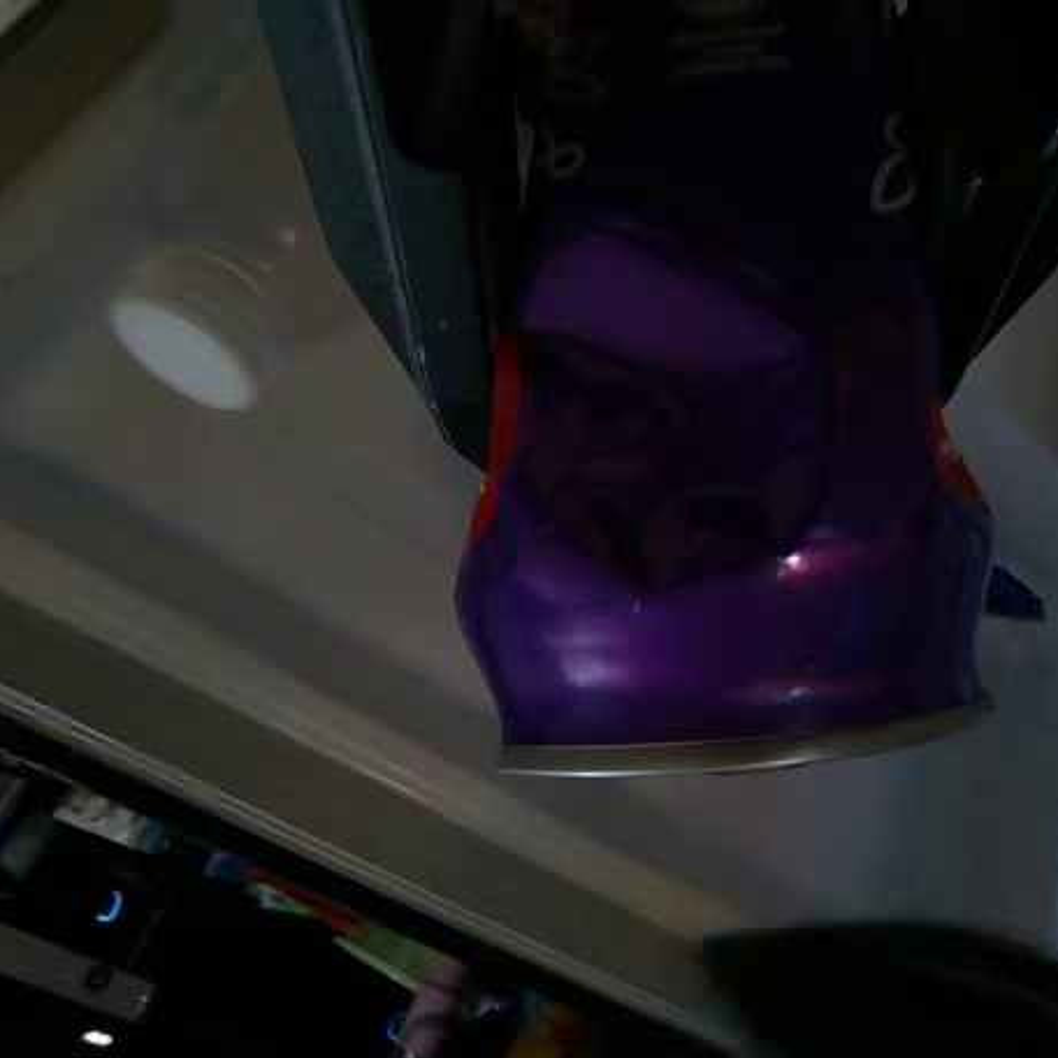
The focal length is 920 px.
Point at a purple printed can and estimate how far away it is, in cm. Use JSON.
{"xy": [727, 555], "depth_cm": 6.8}
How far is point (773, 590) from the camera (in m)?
0.068
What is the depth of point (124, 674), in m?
0.245
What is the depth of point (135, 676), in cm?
24.6
